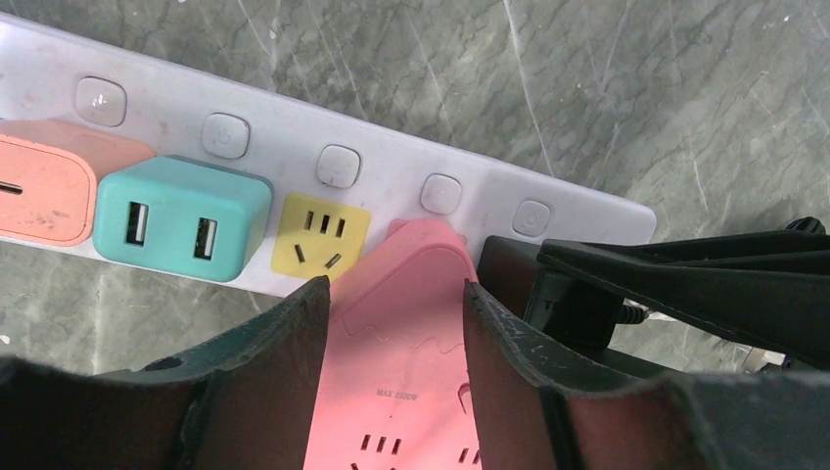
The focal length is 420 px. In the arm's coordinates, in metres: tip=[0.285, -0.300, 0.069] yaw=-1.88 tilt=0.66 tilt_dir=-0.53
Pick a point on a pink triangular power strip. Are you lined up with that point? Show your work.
Pink triangular power strip: at (392, 421)
Spot straight below the gripper: (396, 287)
Offset right in the picture ≈ -0.001 m
Offset up in the picture ≈ -0.058 m
Picture right, in the arm's axes = (cos(yaw), sin(yaw)) = (cos(-1.88), sin(-1.88)) = (-0.304, -0.953)
Picture up, in the arm's axes = (-sin(yaw), cos(yaw)) = (0.953, -0.304)
Move = offset right × picture right + offset up × picture up = -0.001 × (-0.304, -0.953) + (-0.058) × (0.953, -0.304) = (-0.055, 0.019) m
Goal = tip + move = (0.285, -0.300) + (-0.055, 0.019) = (0.230, -0.281) m
Distance to move = √((-0.055)² + 0.019²) = 0.058 m
Lined up (within 0.02 m)? 0.058 ≥ 0.02, so no
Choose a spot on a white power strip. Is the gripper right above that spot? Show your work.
White power strip: at (191, 113)
Spot straight below the gripper: (396, 287)
Offset right in the picture ≈ -0.070 m
Offset up in the picture ≈ 0.058 m
Picture right, in the arm's axes = (cos(yaw), sin(yaw)) = (cos(-1.88), sin(-1.88)) = (-0.304, -0.953)
Picture up, in the arm's axes = (-sin(yaw), cos(yaw)) = (0.953, -0.304)
Move = offset right × picture right + offset up × picture up = -0.070 × (-0.304, -0.953) + 0.058 × (0.953, -0.304) = (0.077, 0.049) m
Goal = tip + move = (0.285, -0.300) + (0.077, 0.049) = (0.362, -0.251) m
Distance to move = √(0.077² + 0.049²) = 0.091 m
Lined up (within 0.02 m)? 0.091 ≥ 0.02, so no
